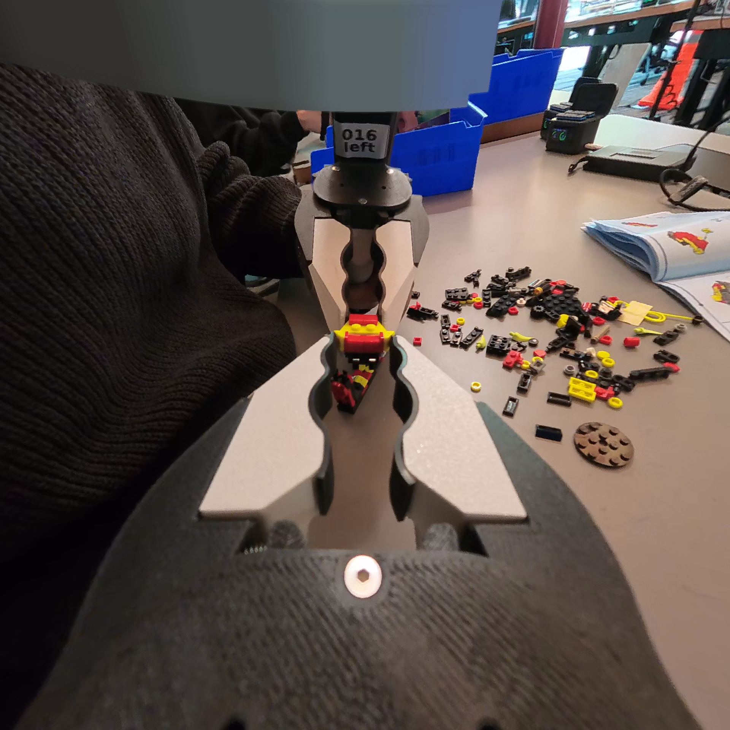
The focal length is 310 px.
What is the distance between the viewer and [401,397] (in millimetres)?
107

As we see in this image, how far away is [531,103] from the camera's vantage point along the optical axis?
0.701 metres

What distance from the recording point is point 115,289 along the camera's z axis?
0.167m

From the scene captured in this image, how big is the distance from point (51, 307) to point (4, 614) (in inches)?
5.56

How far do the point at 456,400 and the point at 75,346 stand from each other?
6.79 inches

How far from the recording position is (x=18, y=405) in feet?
0.409

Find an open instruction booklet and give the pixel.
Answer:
(671,245)

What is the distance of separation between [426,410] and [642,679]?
0.197 feet

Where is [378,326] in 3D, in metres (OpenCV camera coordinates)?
(0.007, -0.020, 0.164)

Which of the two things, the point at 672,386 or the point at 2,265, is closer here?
the point at 2,265

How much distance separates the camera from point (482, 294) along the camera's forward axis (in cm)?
33.3

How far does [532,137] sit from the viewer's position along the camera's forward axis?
0.688 m

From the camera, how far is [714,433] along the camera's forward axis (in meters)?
0.196

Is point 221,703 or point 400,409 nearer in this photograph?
point 221,703

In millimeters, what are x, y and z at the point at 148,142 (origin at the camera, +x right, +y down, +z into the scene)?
(-145, -149, 205)

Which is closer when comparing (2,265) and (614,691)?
(614,691)

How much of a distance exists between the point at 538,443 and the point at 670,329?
0.553 feet

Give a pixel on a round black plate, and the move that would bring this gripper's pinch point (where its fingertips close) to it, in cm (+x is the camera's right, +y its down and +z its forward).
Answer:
[603,444], offset (15.6, 6.7, 4.8)

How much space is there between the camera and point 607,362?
0.243 m
